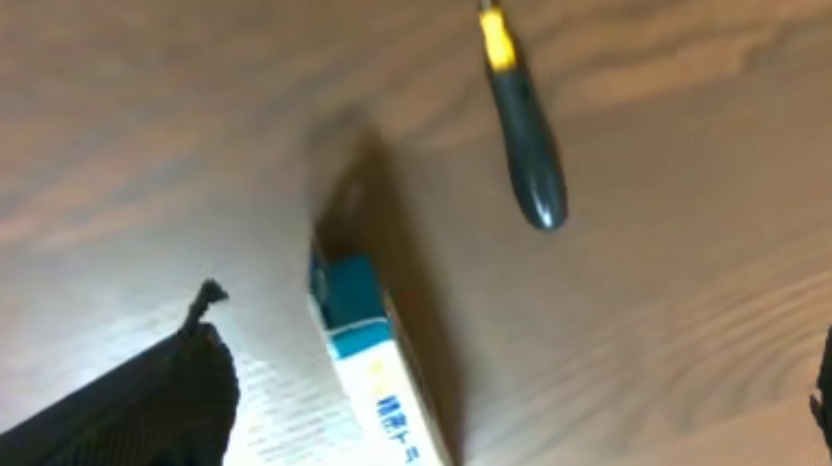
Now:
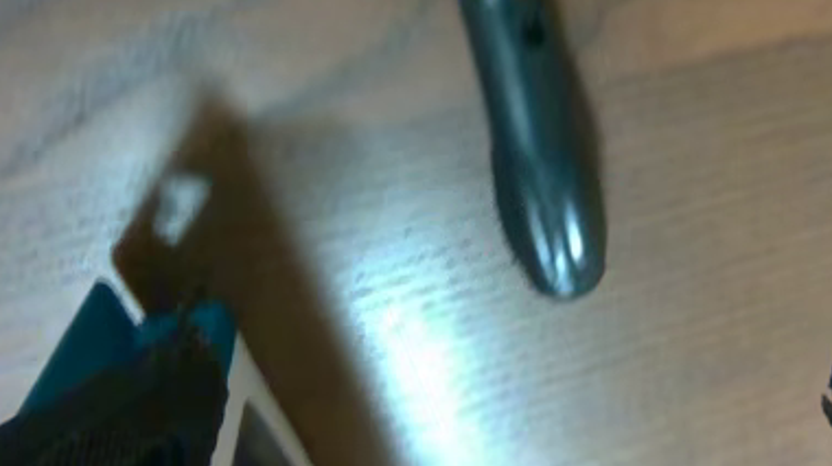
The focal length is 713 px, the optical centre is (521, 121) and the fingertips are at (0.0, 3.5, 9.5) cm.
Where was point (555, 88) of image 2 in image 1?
[535, 119]
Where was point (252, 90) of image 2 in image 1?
[390, 132]
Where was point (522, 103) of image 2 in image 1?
[521, 127]
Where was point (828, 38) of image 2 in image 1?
[663, 93]
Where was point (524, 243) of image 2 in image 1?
[528, 201]
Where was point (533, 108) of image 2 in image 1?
[526, 128]
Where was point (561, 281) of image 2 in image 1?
[547, 223]
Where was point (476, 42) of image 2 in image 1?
[498, 100]
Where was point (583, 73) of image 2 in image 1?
[547, 114]
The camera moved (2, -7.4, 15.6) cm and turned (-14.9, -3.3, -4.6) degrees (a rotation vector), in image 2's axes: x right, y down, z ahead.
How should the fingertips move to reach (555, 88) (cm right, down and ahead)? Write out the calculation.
In image 1: (535, 119)
Lens distortion: small
Corrected for the turn = (535, 119) rotated by (14.9, 3.3, 4.6) degrees = (585, -68)
Parallax in y = -68 - 88 = -156 px
Pixels from centre = -68 - 121 = -189 px
Depth = (focal length * move down - pixels from centre * move ahead) / parallax = (713 * (-7.4) - (-189) * 15.6) / (-156) = (-5276.2 - (-2948.4)) / (-156) = -2327.8 / (-156) = 14.9 cm
Right of the camera = (x - centre x) * depth / focal length = (555 - 521) * 14.9 / 713 = 0.7 cm
Down from the camera = (y - centre y) * depth / focal length = (88 - 121) * 14.9 / 713 = -0.7 cm
From the fingertips = (right, down, depth) - fingertips = (0.7, -0.7, 14.9) - (0.0, 3.5, 9.5) = (0.7, -4.2, 5.4) cm
If I closed now, would that point be between the fingertips? no
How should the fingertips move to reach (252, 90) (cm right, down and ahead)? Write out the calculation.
In image 1: (390, 132)
Lens distortion: small
Corrected for the turn = (390, 132) rotated by (14.9, 3.3, 4.6) degrees = (436, -65)
Parallax in x = 436 - 252 = 184 px
Pixels from centre = 436 - 521 = -85 px
Depth = (focal length * move right - pixels from centre * move ahead) / parallax = (713 * 2 - (-85) * 15.6) / 184 = (1426 - (-1326)) / 184 = 2752 / 184 = 15.0 cm
Right of the camera = (x - centre x) * depth / focal length = (252 - 521) * 15.0 / 713 = -5.7 cm
Down from the camera = (y - centre y) * depth / focal length = (90 - 121) * 15.0 / 713 = -0.7 cm
From the fingertips = (right, down, depth) - fingertips = (-5.7, -0.7, 15.0) - (0.0, 3.5, 9.5) = (-5.7, -4.2, 5.5) cm
If I closed now, would that point be between the fingertips? no
